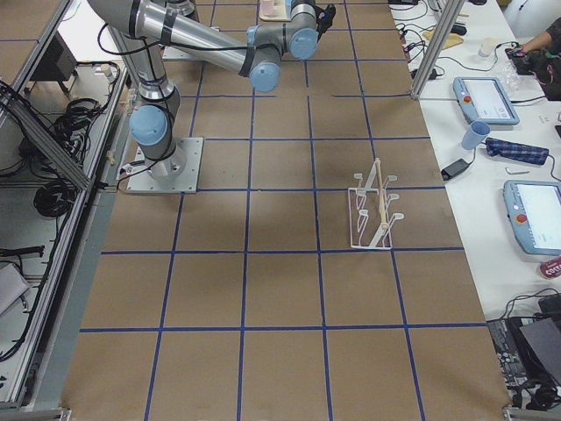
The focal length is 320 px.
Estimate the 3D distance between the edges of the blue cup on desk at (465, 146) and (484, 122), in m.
0.122
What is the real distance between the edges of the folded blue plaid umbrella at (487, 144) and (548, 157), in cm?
24.2
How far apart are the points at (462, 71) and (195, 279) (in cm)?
159.6
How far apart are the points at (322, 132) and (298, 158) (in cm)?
16.6
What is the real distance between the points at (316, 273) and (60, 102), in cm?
232.6
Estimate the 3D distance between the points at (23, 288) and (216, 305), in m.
1.273
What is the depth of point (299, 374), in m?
0.884
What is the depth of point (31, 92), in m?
2.368
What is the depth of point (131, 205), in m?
1.151
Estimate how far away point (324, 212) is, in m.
1.135
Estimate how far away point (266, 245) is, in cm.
107.4
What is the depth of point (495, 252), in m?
1.136
